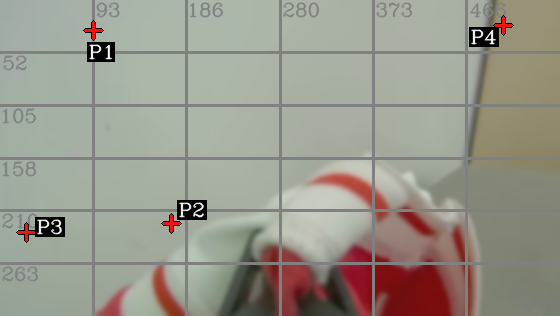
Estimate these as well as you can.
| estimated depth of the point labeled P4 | 156.7 cm. |
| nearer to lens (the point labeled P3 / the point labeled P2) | The point labeled P3. |
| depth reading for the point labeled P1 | 54.7 cm. |
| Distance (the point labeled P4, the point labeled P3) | 155.1 cm. |
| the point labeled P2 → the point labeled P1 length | 28.2 cm. |
